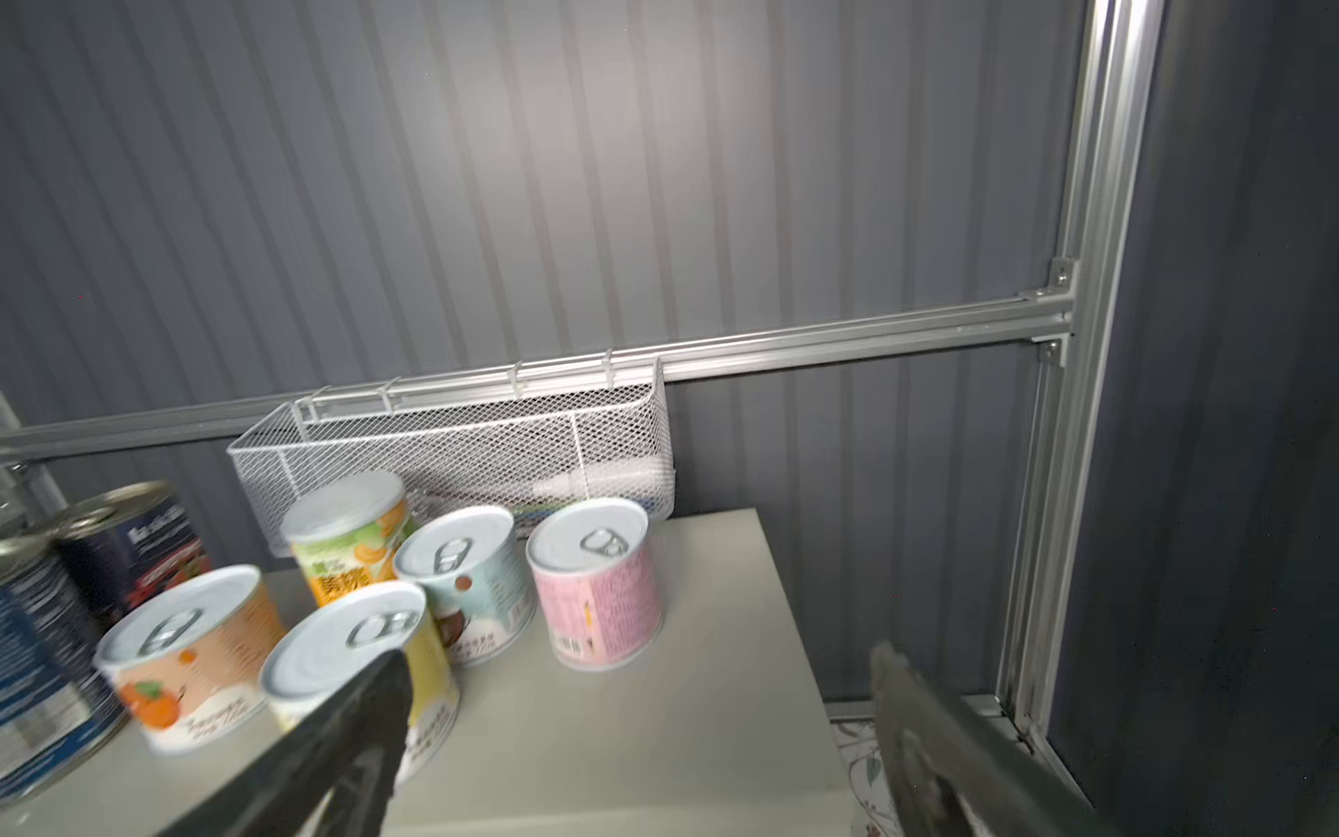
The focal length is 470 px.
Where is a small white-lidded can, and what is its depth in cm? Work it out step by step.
Pixel: (462, 556)
Edges: (437, 518), (514, 640)
Size in the image = √((514 − 437)² + (640 − 518)²) = 144 px
Actual size ≈ 9.3 cm
Distance from the camera = focal length × actual size ÷ size in the image = 470 × 9.3 ÷ 144 = 30.4 cm
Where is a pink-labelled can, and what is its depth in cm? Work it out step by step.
Pixel: (588, 553)
Edges: (539, 600), (653, 569)
Size in the image = √((653 − 539)² + (600 − 569)²) = 118 px
Actual size ≈ 6.7 cm
Distance from the camera = focal length × actual size ÷ size in the image = 470 × 6.7 ÷ 118 = 26.7 cm
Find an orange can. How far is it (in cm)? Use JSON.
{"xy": [178, 658], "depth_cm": 25.4}
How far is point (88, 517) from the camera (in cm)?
31.1
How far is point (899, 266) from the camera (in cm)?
44.2
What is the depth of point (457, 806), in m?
0.215
